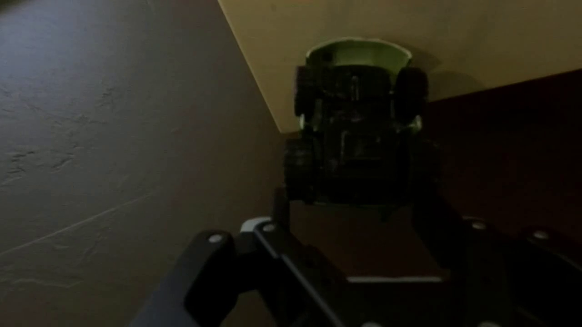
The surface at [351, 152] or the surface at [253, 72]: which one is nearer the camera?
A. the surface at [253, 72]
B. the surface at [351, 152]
B
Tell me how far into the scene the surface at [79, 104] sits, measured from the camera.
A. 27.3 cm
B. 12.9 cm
A
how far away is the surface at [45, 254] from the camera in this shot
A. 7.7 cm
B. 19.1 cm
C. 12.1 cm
B
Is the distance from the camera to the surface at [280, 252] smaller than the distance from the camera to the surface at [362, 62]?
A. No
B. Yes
B
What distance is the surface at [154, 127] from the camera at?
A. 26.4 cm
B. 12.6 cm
A
